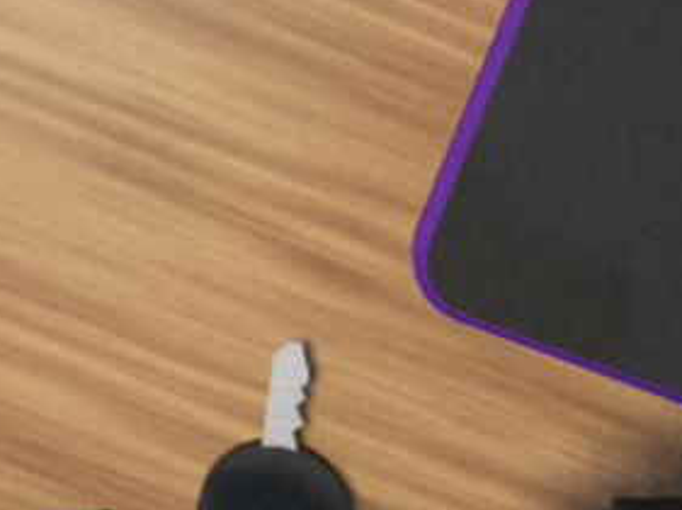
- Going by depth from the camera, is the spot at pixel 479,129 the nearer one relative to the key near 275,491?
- Yep.
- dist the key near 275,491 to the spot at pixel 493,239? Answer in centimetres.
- 5.8 centimetres.
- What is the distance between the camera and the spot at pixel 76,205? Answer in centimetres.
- 15.9 centimetres.
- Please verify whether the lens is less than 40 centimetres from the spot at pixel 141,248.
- Yep.
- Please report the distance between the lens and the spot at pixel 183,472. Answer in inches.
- 6.7 inches.
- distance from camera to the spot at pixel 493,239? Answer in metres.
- 0.147 metres.
